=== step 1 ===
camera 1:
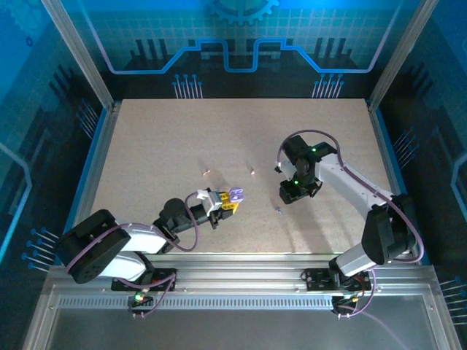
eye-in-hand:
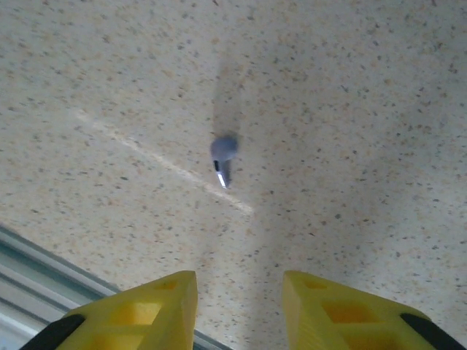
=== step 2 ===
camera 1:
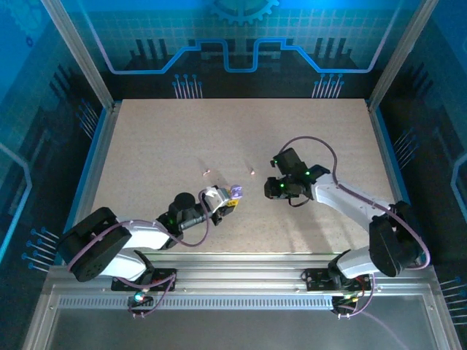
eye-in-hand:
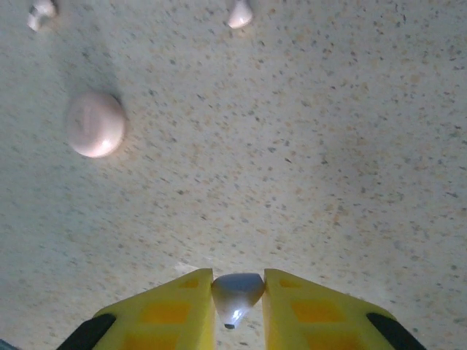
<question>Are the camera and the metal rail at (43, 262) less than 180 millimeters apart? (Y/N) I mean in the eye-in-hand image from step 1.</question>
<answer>N</answer>
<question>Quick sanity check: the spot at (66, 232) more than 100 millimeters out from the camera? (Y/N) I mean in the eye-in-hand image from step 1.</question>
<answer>Y</answer>
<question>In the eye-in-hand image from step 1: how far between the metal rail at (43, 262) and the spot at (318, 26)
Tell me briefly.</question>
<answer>Best guess: 274 millimeters.</answer>
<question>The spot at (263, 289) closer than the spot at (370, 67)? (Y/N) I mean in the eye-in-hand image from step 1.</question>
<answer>N</answer>
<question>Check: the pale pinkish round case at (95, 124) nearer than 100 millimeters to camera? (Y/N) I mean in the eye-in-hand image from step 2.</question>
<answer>N</answer>
